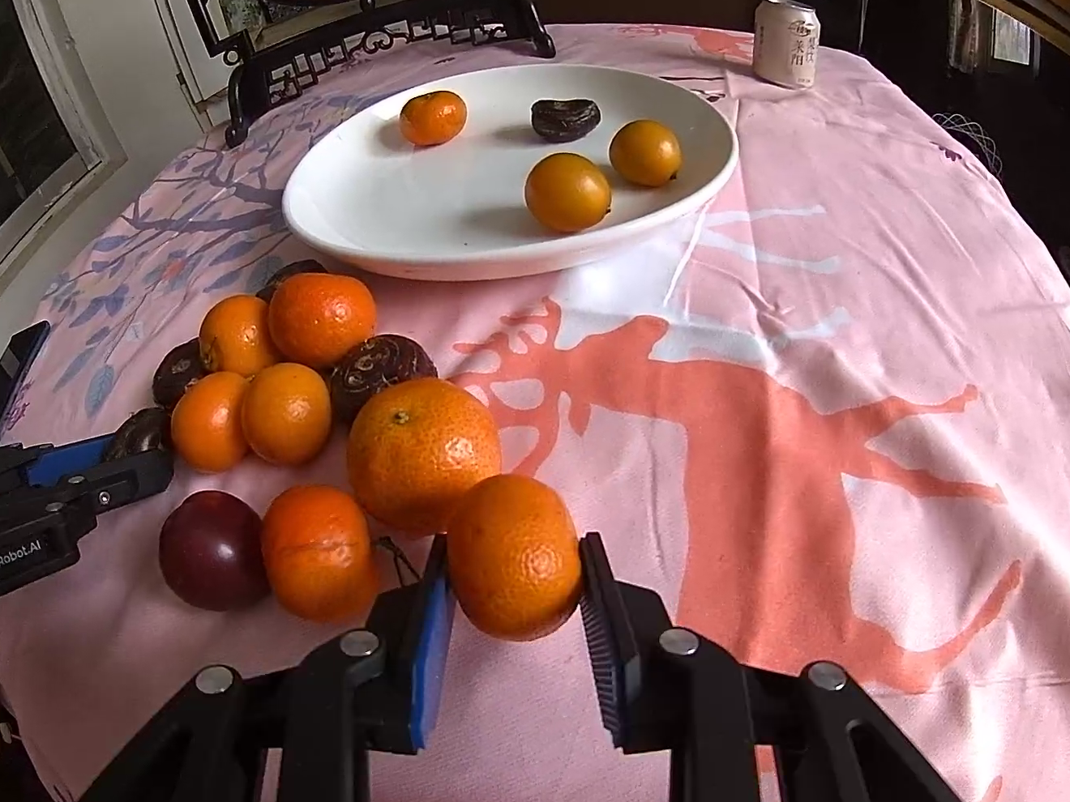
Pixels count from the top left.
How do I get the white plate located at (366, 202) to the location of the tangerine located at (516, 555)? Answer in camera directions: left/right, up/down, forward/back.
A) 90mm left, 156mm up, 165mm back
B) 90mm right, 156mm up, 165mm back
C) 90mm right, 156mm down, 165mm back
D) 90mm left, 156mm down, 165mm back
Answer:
C
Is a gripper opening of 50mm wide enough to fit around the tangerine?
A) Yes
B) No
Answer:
A
